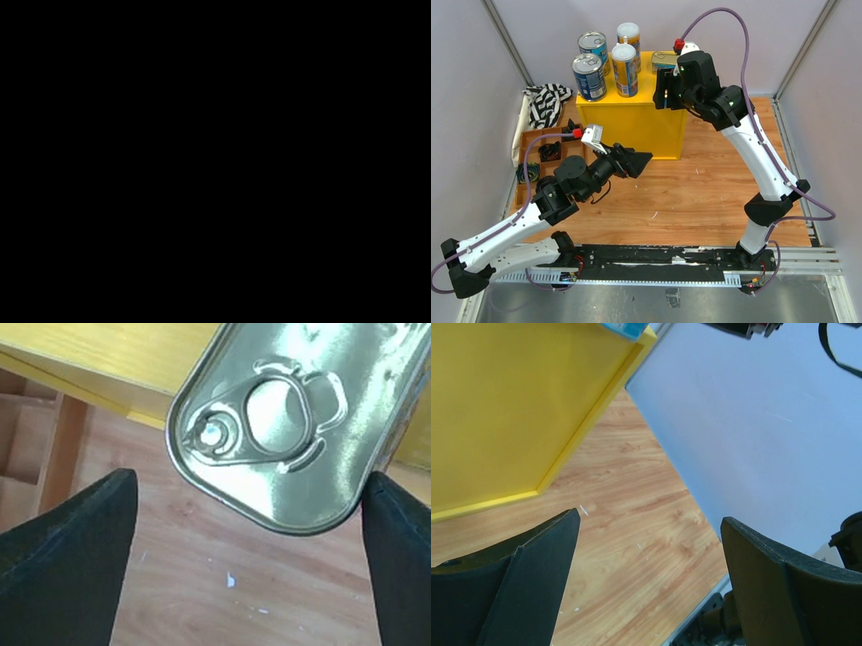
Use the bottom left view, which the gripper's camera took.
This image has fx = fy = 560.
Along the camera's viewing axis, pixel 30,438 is 0.631 meters out.
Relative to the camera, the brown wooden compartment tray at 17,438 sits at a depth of 0.637 meters.
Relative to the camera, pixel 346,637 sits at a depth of 0.512 meters.
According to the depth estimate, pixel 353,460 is 0.135 meters from the camera.
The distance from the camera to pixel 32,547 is 0.098 meters.
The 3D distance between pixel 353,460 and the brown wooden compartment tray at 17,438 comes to 0.563 meters.
